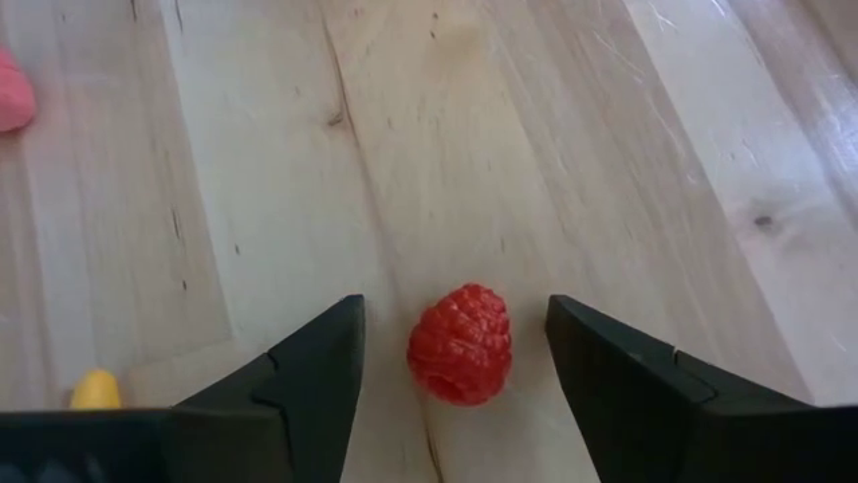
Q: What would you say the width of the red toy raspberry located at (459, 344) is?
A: Around 2.4 centimeters across.
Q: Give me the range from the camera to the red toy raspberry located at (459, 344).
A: 9.7 centimeters from the camera.
